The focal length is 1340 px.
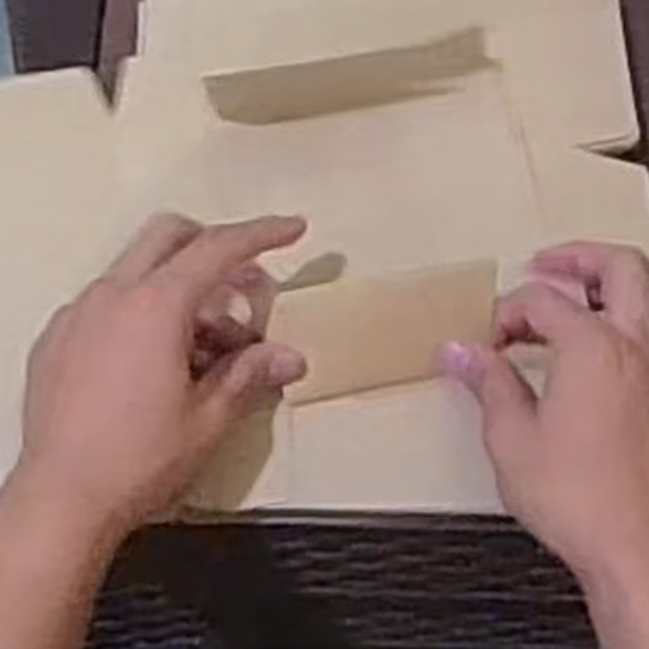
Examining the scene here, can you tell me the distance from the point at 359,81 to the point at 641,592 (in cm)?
29.4

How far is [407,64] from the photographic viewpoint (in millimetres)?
666

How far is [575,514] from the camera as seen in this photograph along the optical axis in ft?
1.68

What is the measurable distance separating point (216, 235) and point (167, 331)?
0.189 ft

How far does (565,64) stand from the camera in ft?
2.22

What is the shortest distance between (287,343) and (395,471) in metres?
0.07

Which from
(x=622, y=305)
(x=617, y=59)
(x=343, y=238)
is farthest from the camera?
(x=617, y=59)

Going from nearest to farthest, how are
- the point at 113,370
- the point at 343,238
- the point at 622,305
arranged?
1. the point at 113,370
2. the point at 622,305
3. the point at 343,238

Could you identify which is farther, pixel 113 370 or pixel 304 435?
pixel 304 435

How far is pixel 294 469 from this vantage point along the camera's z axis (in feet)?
1.85

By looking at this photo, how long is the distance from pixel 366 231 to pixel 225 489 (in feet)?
0.48

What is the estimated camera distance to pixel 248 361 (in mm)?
552

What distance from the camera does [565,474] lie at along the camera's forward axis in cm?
52.0

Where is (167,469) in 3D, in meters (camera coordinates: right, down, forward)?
(-0.059, 0.055, 0.503)

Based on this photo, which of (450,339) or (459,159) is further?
(459,159)

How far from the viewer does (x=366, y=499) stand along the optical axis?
0.57 m

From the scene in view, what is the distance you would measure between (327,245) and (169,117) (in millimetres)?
101

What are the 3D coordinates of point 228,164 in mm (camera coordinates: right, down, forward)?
(-45, -75, 627)

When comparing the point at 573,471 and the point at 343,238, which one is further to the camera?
the point at 343,238

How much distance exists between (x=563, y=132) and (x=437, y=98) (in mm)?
64

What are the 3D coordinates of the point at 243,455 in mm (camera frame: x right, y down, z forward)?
(-34, 56, 566)

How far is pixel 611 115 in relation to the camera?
0.67 metres

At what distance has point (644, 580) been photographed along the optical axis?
1.592ft
